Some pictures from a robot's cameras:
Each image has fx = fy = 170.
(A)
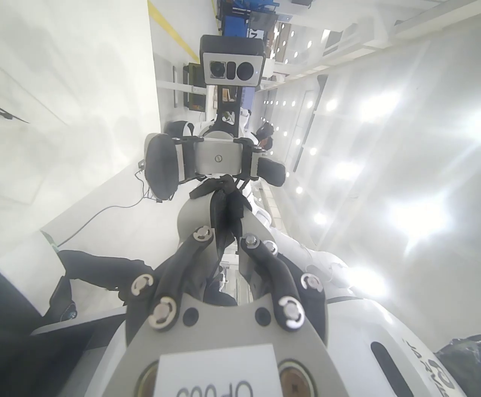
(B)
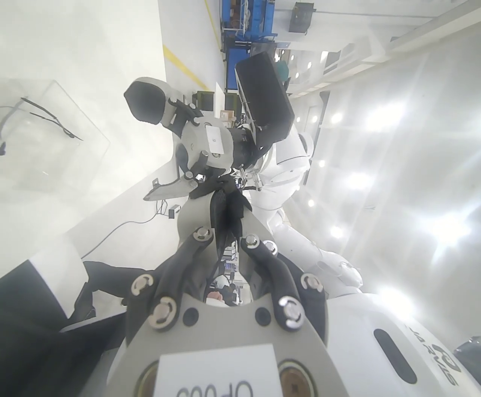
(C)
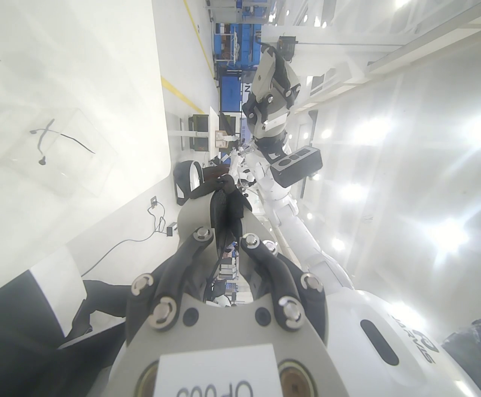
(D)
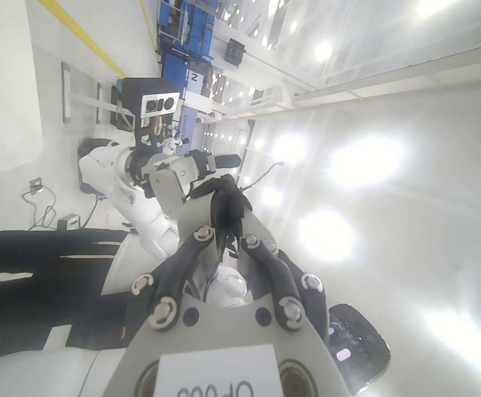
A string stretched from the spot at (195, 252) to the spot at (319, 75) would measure 647 centimetres.
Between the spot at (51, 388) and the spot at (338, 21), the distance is 704 centimetres.
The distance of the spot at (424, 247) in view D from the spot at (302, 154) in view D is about 347 centimetres.
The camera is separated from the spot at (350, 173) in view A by 446 centimetres.
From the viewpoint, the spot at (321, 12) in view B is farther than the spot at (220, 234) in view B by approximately 381 centimetres.
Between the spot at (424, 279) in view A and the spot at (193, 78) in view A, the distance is 542 centimetres.
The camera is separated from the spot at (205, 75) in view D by 533 centimetres.
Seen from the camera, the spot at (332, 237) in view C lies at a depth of 491 centimetres.
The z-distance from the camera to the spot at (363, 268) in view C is 425 centimetres.
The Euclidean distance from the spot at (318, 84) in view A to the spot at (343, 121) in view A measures 174 centimetres.
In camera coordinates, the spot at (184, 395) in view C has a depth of 4 centimetres.
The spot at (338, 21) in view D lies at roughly 435 centimetres from the camera.
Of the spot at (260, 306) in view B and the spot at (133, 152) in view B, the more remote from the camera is the spot at (133, 152) in view B.
